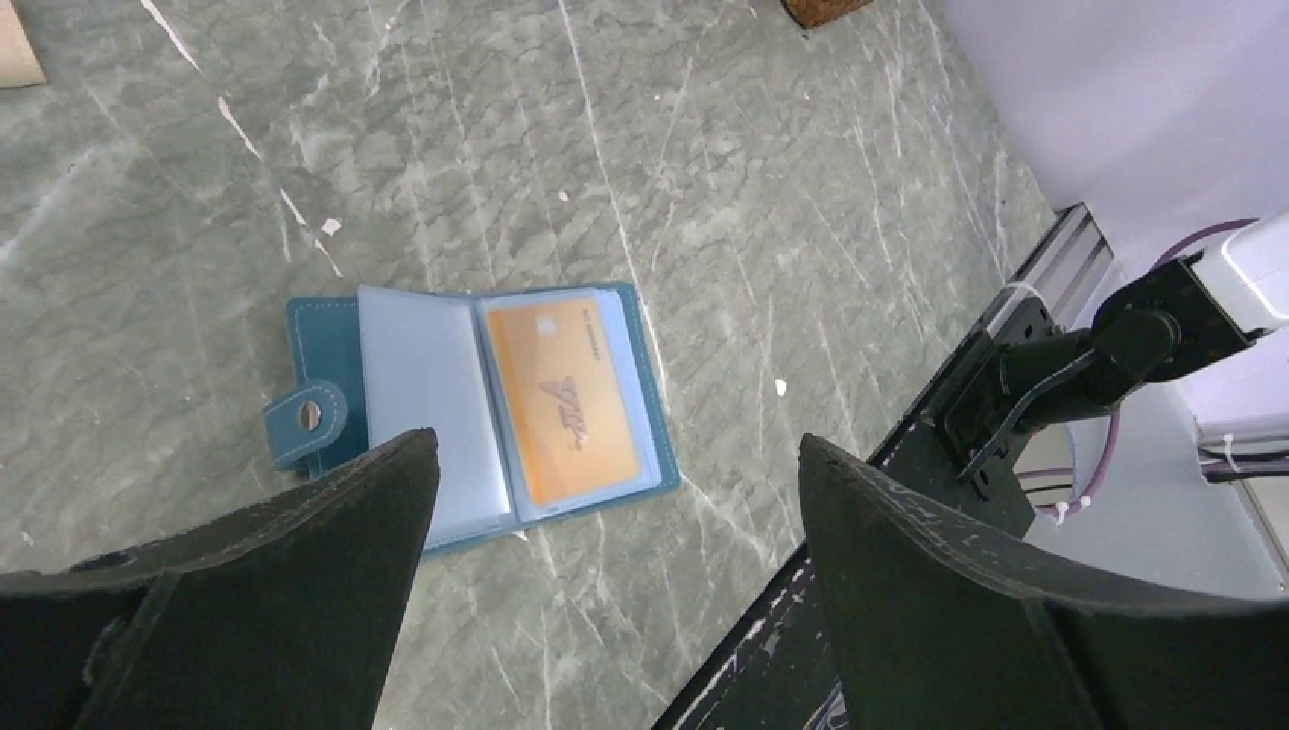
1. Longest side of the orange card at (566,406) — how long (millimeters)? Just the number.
86
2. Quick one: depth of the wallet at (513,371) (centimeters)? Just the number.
27.9
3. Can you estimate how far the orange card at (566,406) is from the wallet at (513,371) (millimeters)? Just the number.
28
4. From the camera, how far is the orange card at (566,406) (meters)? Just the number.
0.289
